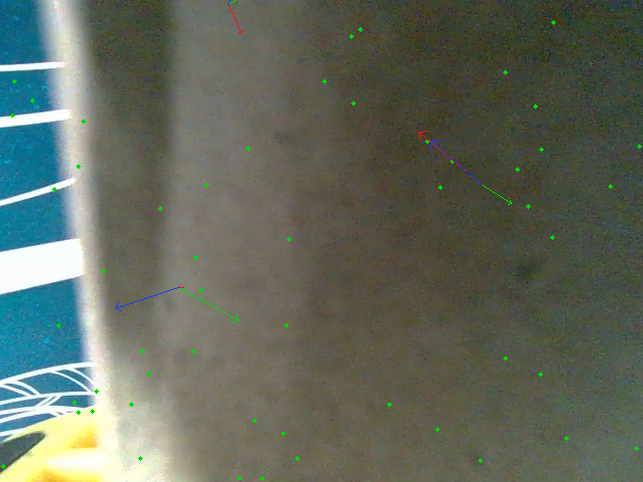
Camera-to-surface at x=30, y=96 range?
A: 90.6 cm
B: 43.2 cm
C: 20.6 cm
B: 43.2 cm
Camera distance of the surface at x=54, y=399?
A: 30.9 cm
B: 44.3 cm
B: 44.3 cm
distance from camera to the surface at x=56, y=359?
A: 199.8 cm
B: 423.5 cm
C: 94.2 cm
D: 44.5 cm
D: 44.5 cm
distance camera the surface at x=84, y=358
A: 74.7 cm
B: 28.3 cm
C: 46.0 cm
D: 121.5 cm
C: 46.0 cm
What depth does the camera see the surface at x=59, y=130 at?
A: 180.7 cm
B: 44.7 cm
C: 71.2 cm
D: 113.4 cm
B: 44.7 cm
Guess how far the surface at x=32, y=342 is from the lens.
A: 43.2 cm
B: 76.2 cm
A: 43.2 cm
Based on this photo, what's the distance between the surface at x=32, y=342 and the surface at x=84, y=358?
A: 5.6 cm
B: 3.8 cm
A: 5.6 cm
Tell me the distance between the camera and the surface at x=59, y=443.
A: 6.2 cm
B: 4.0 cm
A: 6.2 cm
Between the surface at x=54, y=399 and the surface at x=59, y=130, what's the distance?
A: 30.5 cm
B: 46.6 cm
A: 30.5 cm
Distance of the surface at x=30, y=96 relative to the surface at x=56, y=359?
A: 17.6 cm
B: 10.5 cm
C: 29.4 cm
C: 29.4 cm
